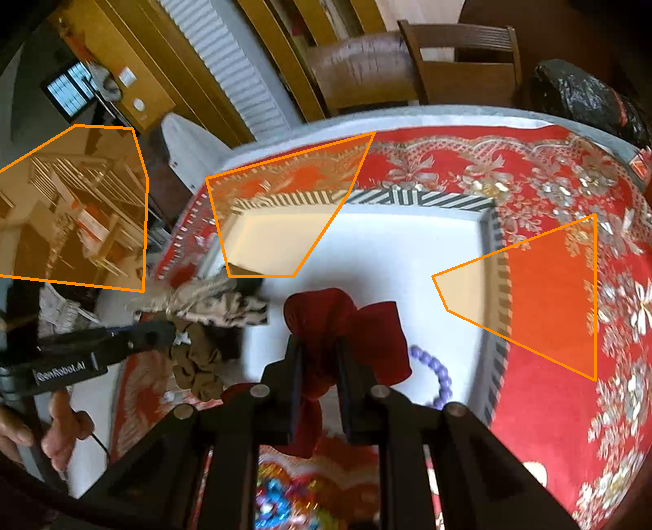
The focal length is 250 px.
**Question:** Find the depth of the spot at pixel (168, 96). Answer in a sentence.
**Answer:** From where the picture was taken, the spot at pixel (168, 96) is about 71.5 centimetres away.

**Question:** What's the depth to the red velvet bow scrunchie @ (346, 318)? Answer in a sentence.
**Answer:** Seen from the camera, the red velvet bow scrunchie @ (346, 318) lies at a depth of 12.0 centimetres.

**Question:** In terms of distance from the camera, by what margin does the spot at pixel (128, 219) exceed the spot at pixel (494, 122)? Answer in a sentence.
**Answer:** Relative to the camera, the spot at pixel (128, 219) is deeper than the spot at pixel (494, 122) by 146.2 centimetres.

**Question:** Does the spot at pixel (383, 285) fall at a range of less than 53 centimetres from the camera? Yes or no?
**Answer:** Yes

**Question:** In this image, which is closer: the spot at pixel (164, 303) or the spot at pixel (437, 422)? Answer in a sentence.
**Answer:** Between the spot at pixel (164, 303) and the spot at pixel (437, 422), the lens is nearest to the spot at pixel (437, 422).

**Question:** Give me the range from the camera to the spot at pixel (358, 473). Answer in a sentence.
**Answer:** The distance between the lens and the spot at pixel (358, 473) is 15.7 centimetres.

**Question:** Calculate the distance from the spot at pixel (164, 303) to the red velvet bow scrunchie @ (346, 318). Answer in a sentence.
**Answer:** Between the spot at pixel (164, 303) and the red velvet bow scrunchie @ (346, 318), the distance is 12.9 centimetres.

